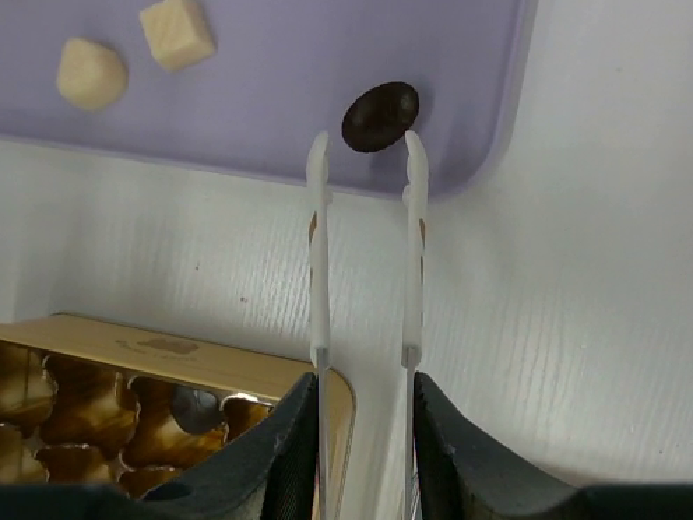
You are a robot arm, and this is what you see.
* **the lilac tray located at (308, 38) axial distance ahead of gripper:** 0.178 m
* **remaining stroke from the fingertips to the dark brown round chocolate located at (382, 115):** 0.134 m
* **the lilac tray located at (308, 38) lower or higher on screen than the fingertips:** Higher
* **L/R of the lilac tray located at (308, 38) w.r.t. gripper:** Left
